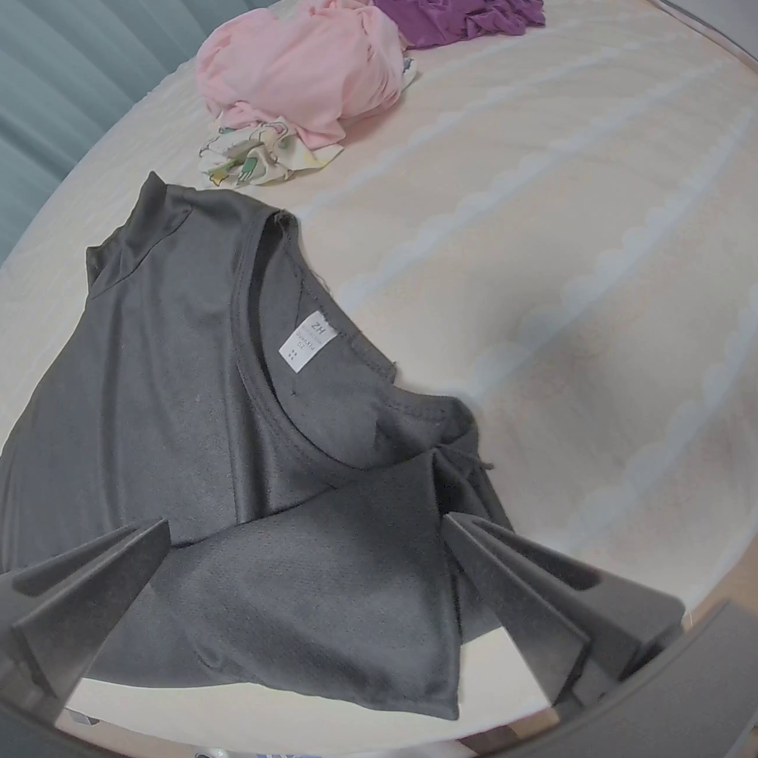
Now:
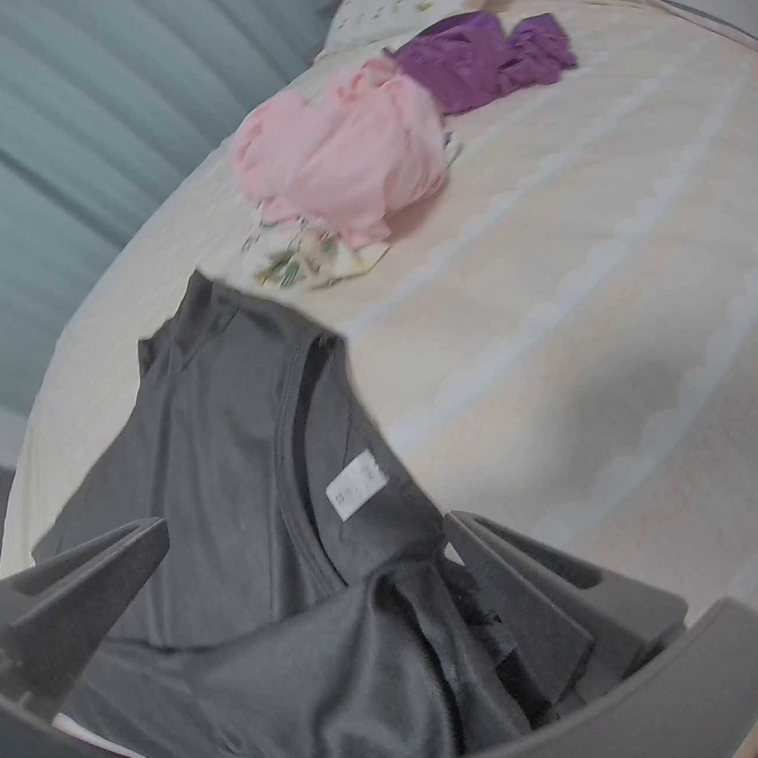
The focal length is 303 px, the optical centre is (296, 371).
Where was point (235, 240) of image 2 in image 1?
[190, 150]
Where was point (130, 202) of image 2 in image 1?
[78, 131]
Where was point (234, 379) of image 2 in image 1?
[188, 268]
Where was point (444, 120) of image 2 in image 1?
[407, 52]
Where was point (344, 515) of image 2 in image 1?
[297, 368]
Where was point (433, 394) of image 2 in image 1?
[378, 261]
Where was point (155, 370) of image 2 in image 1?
[105, 276]
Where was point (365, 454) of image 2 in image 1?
[316, 313]
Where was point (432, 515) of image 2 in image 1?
[380, 362]
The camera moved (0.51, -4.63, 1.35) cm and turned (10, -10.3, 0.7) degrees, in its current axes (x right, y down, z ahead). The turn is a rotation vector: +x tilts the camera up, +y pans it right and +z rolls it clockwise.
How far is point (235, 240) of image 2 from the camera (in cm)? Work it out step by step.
In image 1: (190, 150)
Lens distortion: too large to triangulate
Depth ≈ 37.8 cm
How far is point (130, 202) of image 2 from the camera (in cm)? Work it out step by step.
In image 1: (78, 131)
Lens distortion: too large to triangulate
Depth ≈ 123.8 cm
